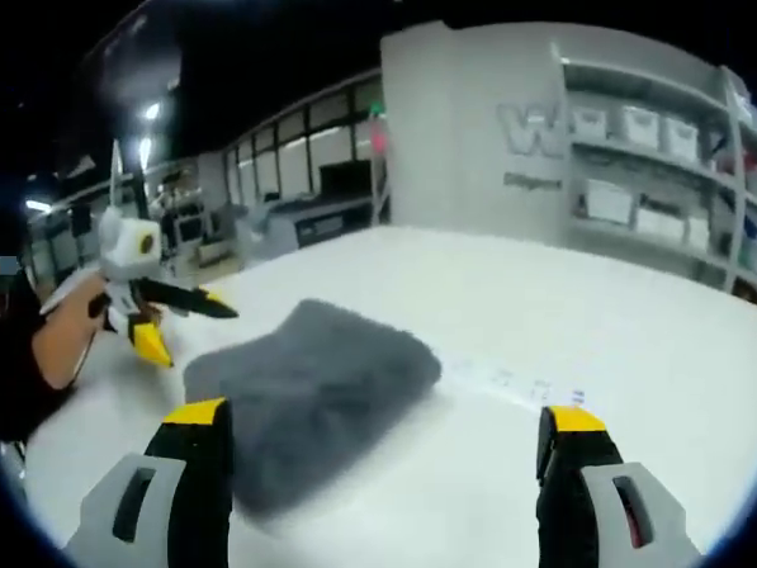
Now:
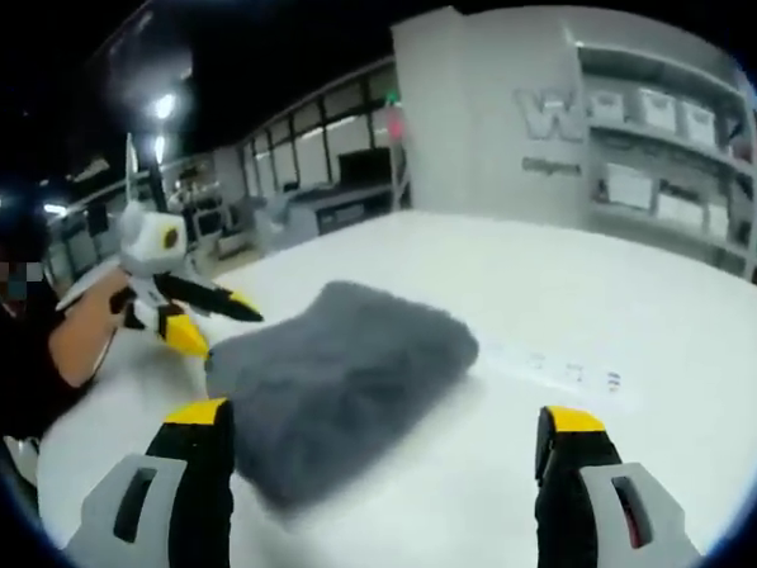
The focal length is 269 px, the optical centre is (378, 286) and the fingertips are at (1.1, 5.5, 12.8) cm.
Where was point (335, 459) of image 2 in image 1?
[306, 469]
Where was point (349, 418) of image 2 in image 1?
[319, 431]
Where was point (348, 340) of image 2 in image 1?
[319, 357]
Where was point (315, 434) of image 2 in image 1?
[288, 444]
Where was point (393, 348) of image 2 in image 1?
[361, 365]
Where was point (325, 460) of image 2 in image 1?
[297, 470]
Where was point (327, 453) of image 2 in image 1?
[299, 463]
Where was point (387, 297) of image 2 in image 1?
[356, 317]
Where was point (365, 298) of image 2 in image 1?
[336, 318]
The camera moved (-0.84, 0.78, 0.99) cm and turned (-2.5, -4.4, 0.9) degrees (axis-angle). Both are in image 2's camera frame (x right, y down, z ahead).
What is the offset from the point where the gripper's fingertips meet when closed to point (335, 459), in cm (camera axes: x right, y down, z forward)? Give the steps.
Match in image 1: (306, 469)
Lens distortion: too large to triangulate
Estimated depth ~ 14.3 cm
Right of the camera ~ -2.7 cm
Down from the camera ~ 10.9 cm
From the fingertips = (right, down, depth) - fingertips = (-2.7, 10.9, 14.3) - (1.1, 5.5, 12.8) = (-3.8, 5.4, 1.5) cm
Between the fingers? no
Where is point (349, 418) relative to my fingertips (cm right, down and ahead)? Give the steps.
Match in image 1: (319, 431)
Lens distortion: too large to triangulate
Estimated depth ~ 15.4 cm
Right of the camera ~ -1.9 cm
Down from the camera ~ 8.3 cm
From the fingertips = (right, down, depth) - fingertips = (-1.9, 8.3, 15.4) - (1.1, 5.5, 12.8) = (-3.0, 2.8, 2.6) cm
Between the fingers? no
